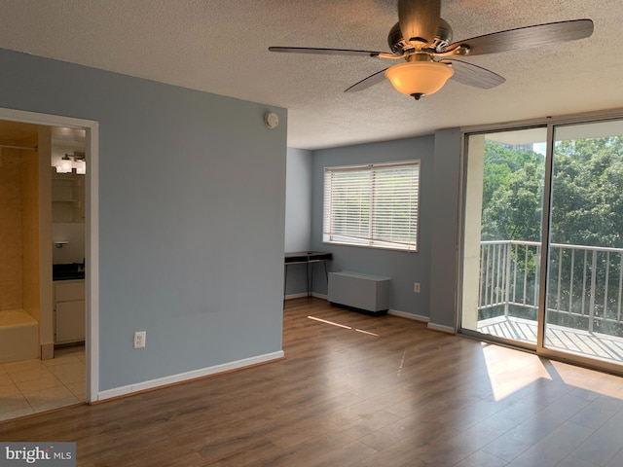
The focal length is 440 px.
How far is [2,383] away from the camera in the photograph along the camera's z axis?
3426 millimetres

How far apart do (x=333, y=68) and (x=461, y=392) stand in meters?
2.59

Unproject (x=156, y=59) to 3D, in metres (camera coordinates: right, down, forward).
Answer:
(-0.99, -1.11, 2.83)

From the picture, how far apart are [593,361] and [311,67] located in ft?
11.8

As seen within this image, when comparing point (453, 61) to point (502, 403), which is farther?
point (502, 403)

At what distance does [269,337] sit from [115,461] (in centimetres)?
187

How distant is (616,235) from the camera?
3930mm

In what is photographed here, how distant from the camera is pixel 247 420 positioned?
115 inches

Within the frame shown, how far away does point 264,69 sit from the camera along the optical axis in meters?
2.99

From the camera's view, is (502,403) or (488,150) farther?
(488,150)

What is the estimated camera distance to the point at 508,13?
2.08 m

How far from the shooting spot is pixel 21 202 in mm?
4555

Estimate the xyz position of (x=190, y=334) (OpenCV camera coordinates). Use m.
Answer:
(-0.98, 0.82, 3.60)

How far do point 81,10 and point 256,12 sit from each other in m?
0.84

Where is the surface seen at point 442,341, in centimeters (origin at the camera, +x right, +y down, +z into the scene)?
(142, 117, 482)

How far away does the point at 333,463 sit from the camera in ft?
7.96

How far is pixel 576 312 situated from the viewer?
166 inches

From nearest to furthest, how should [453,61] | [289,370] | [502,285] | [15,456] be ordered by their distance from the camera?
[453,61] < [15,456] < [289,370] < [502,285]

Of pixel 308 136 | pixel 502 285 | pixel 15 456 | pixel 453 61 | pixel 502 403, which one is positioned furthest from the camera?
pixel 308 136

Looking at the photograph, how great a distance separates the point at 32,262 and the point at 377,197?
4212 mm

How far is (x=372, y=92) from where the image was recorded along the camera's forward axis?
11.4ft

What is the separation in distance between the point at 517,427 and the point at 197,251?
2.63 metres

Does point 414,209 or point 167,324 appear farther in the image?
point 414,209
